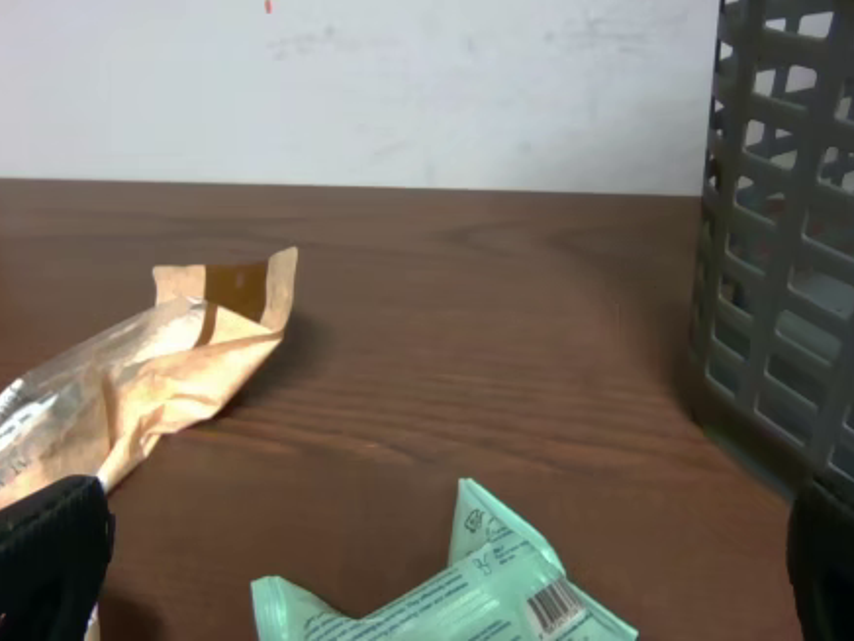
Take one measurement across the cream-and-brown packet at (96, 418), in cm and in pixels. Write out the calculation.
Real size ≈ 6.7 cm
Endpoints: (49, 361), (135, 466)
Apparent size = √((135 - 49)² + (466 - 361)²) = 136 px
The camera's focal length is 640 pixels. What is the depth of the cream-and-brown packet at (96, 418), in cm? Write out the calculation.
Distance = focal length · real size / apparent size = 640 · 6.7 / 136 = 31.5 cm
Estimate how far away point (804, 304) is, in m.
0.253
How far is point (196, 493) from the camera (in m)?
0.304
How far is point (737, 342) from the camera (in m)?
0.295
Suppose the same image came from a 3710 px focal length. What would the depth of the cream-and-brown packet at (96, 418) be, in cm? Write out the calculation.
Distance = focal length · real size / apparent size = 3710 · 6.7 / 136 = 182.8 cm
